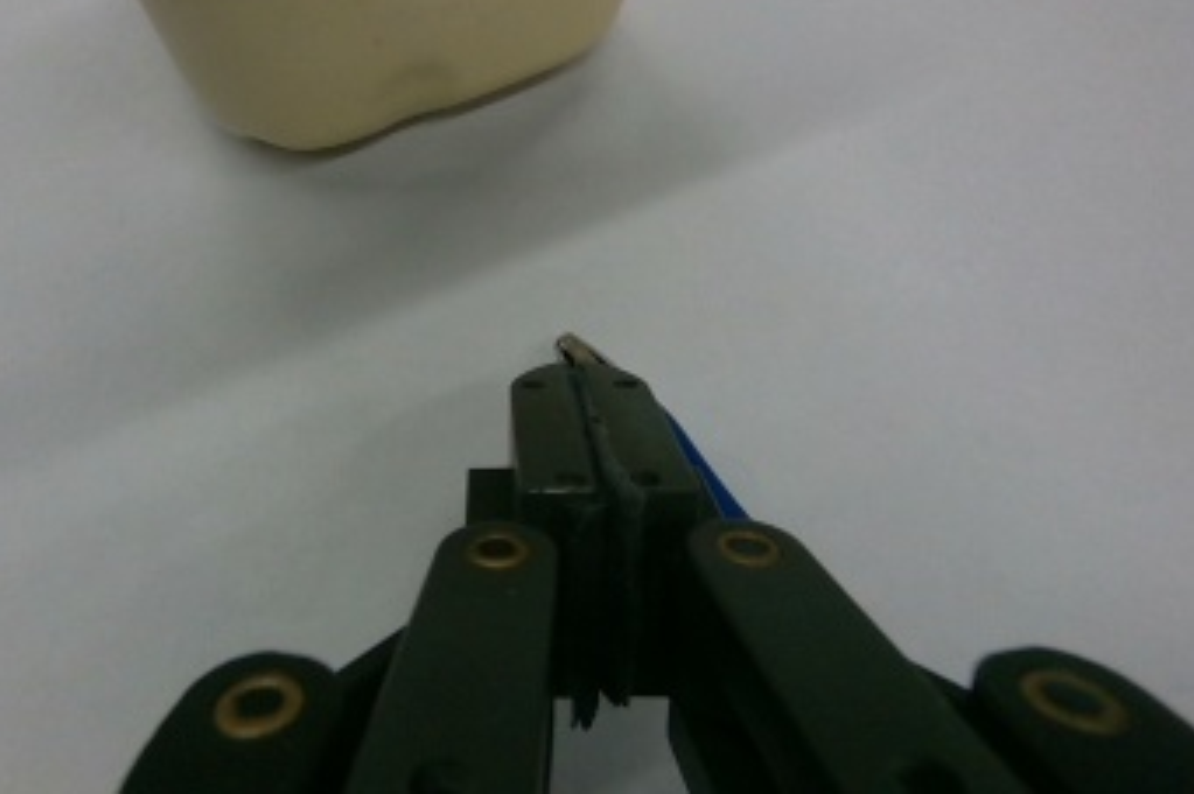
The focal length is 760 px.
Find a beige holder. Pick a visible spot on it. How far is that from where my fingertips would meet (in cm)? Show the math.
Where the fingertips would meet: at (575, 425), depth ≈ 11.4 cm
Beige holder: at (327, 47), depth ≈ 11.4 cm
Forward = object depth - fingertip depth = 11.4 - 11.4 = 0.0 cm
Right of the fingertips ≈ -3.7 cm
Down from the fingertips ≈ -5.7 cm
Total distance = √(forward² + right² + down²) = √(0.0² + (-3.7)² + (-5.7)²) = 6.8 cm
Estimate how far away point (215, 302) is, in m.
0.128
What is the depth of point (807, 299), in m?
0.126
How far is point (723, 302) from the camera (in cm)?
12.7
